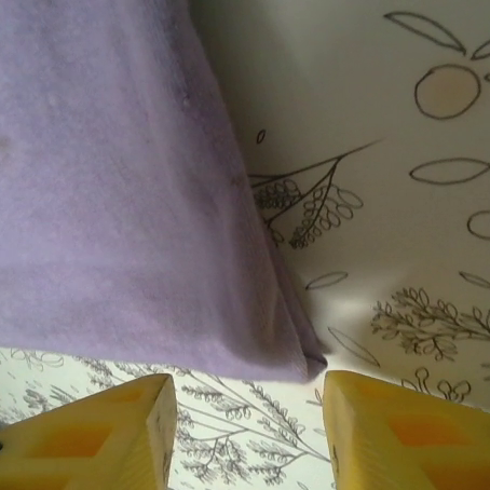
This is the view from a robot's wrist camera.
<question>Measure how far the purple cloth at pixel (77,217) is from the gripper's fingertips.
Options: 10.2 cm | 6.0 cm</question>
<answer>6.0 cm</answer>
